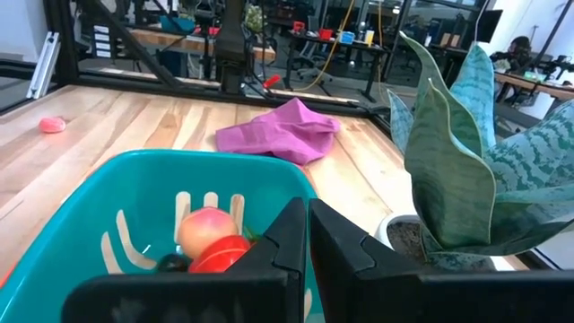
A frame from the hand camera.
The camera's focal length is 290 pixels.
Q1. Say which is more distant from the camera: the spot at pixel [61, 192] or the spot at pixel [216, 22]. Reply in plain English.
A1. The spot at pixel [216, 22] is further away.

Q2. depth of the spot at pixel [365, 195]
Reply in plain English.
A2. Close to 0.44m.

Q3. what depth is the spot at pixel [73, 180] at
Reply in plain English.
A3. About 0.35m from the camera.

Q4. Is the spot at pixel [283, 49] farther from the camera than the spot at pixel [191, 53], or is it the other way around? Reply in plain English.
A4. The spot at pixel [283, 49], by depth.

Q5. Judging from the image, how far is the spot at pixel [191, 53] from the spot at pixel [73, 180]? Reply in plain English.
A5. My estimate is 1.43m.

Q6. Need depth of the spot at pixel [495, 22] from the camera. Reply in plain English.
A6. The camera is 3.39m from the spot at pixel [495, 22].

